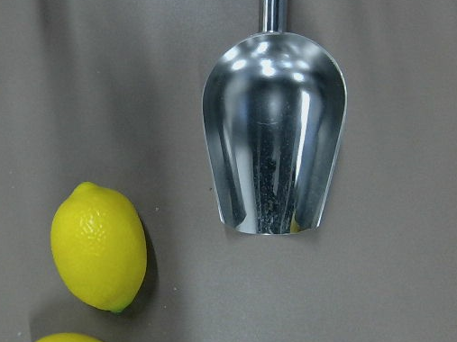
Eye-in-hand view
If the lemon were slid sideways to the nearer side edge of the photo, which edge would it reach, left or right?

left

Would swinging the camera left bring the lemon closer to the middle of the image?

yes

